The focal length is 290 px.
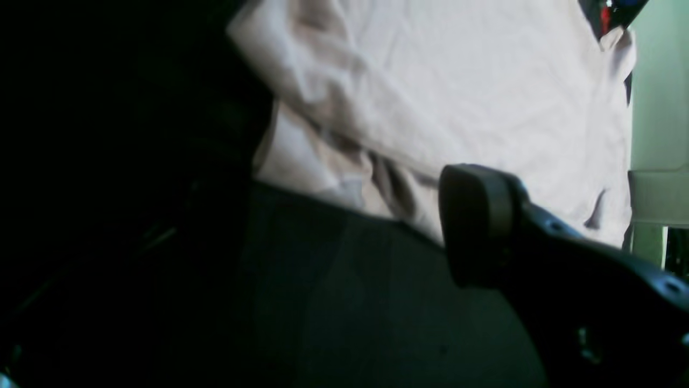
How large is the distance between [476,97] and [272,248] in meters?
0.172

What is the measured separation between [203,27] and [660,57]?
71.2cm

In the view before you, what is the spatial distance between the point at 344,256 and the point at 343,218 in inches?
0.70

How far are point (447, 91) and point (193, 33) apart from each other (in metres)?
0.142

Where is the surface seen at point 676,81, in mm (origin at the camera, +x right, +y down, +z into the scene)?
(550, -195, 480)

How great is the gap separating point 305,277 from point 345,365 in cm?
5.0

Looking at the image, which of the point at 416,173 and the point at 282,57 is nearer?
the point at 282,57

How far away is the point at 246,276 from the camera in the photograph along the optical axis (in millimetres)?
108

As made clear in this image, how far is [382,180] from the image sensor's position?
0.473ft

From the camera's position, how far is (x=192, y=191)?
0.097 meters

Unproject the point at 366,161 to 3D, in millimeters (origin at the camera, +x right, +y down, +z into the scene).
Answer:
(8, -16, 135)

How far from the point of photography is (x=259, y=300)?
0.366 feet

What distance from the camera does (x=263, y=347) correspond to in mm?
113

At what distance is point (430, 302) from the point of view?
17.1 cm

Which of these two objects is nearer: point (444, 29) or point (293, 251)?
point (293, 251)

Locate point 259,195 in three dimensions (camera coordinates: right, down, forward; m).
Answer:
(-0.034, -0.001, 0.110)

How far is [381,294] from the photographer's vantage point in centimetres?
14.9

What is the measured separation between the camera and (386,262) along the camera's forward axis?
0.150 metres

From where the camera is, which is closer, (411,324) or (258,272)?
(258,272)

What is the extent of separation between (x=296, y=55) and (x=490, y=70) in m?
0.164

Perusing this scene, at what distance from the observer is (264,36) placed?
0.337ft
